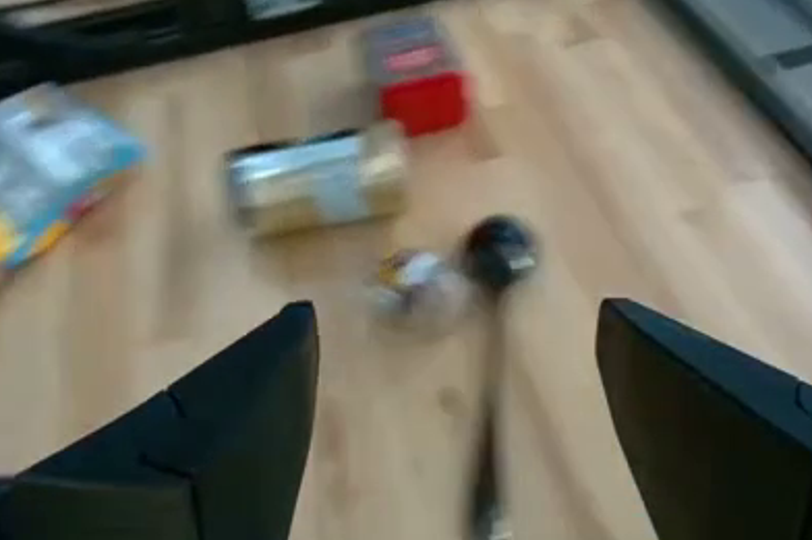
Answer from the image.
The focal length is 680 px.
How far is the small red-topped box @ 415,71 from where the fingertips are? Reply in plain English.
38.4 centimeters.
